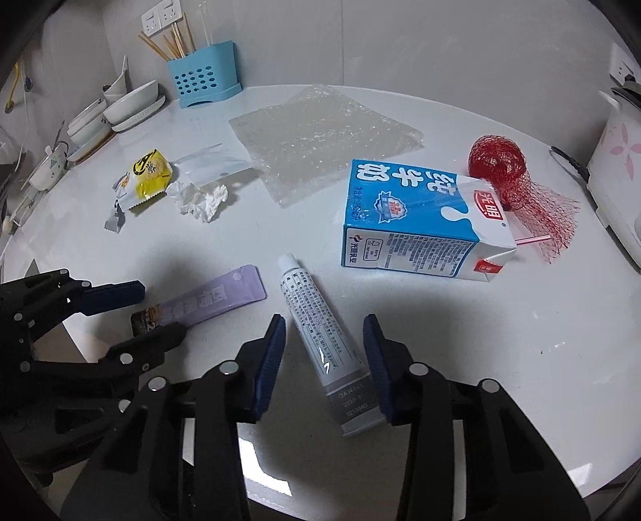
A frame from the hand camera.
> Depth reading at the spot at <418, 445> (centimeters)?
4.5 centimeters
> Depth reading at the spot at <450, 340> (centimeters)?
12.7 centimeters
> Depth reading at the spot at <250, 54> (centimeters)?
36.2 centimeters
